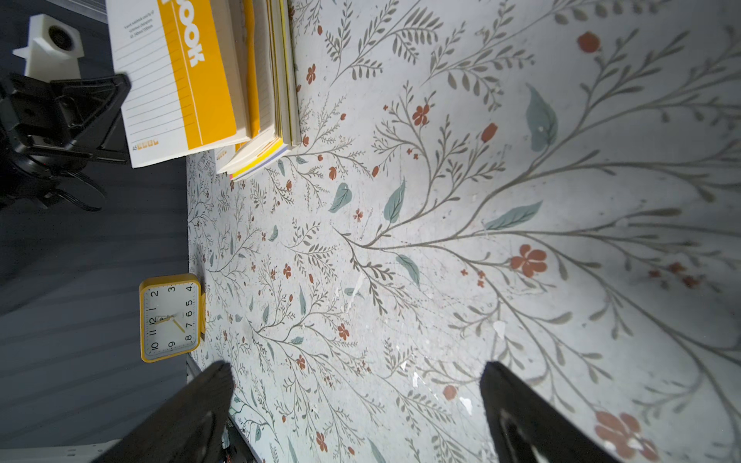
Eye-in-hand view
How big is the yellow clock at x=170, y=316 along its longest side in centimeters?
15.6 centimetres
